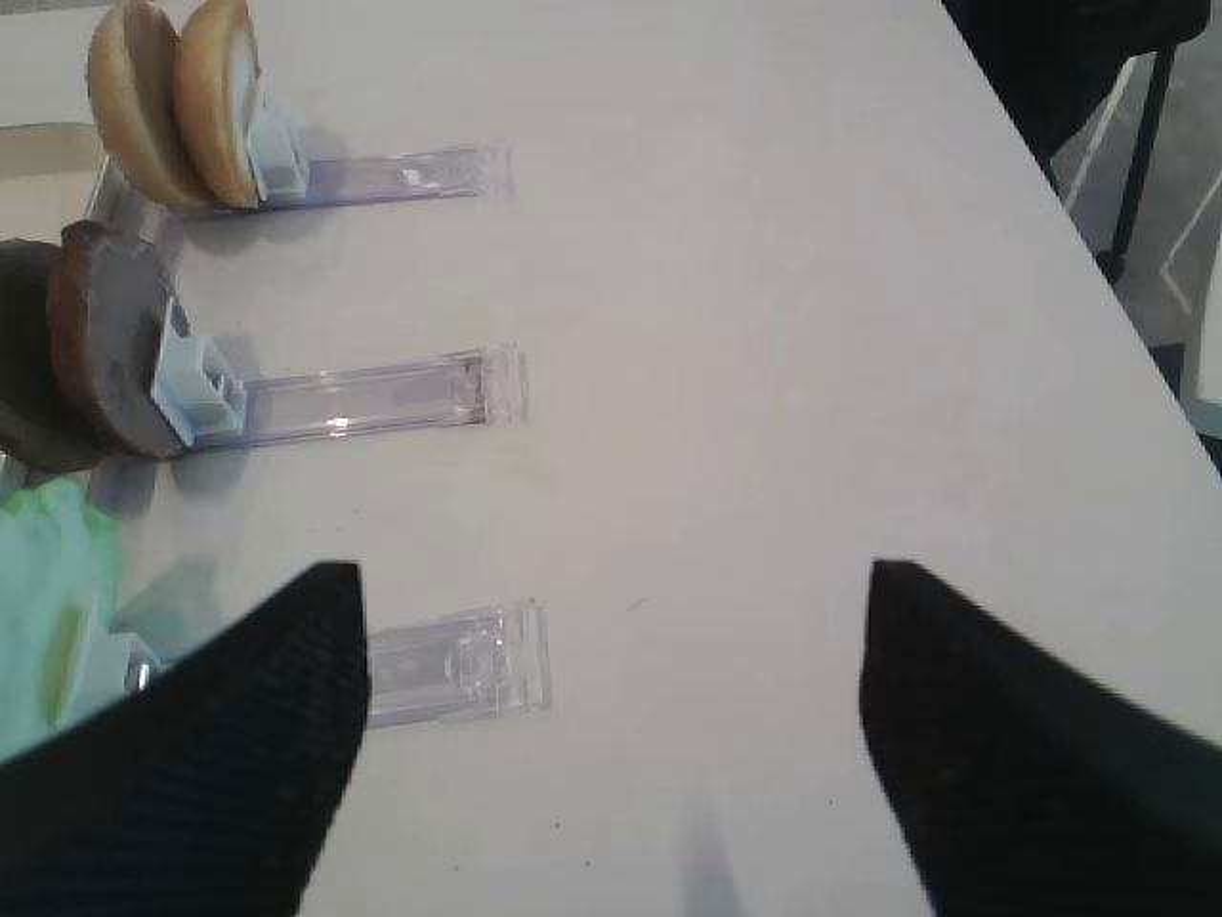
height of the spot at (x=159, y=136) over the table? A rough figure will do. 6 cm
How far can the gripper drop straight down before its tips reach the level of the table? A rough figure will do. 20 cm
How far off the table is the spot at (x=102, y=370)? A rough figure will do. 7 cm
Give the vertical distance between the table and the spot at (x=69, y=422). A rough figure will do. 4 cm
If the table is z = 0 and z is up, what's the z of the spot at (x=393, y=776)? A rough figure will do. 0 cm
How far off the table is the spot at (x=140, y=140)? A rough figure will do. 7 cm
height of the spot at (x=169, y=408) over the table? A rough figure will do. 3 cm
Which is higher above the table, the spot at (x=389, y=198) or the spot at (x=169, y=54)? the spot at (x=169, y=54)
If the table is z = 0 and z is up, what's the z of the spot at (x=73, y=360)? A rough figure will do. 8 cm
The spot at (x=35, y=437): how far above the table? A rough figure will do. 5 cm
